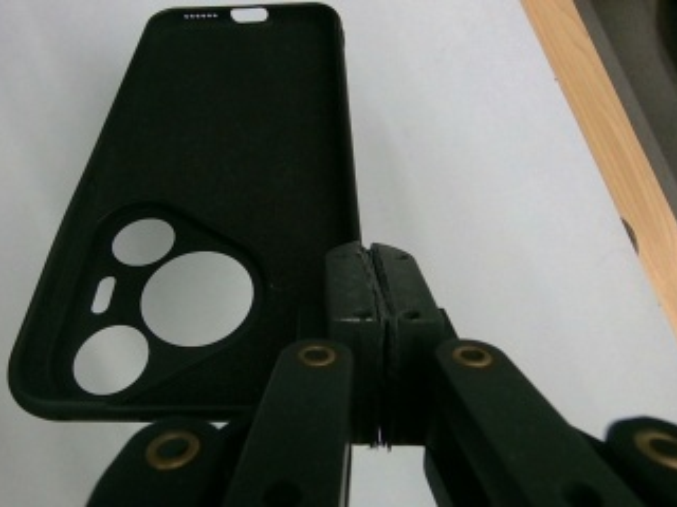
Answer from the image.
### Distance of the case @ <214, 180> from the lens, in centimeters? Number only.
12.3

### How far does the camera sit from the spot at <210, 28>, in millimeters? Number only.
173

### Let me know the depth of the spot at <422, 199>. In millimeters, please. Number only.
308

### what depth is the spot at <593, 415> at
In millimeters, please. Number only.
334

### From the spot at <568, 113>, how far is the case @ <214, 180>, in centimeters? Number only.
34.6

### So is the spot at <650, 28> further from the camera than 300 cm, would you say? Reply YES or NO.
NO.

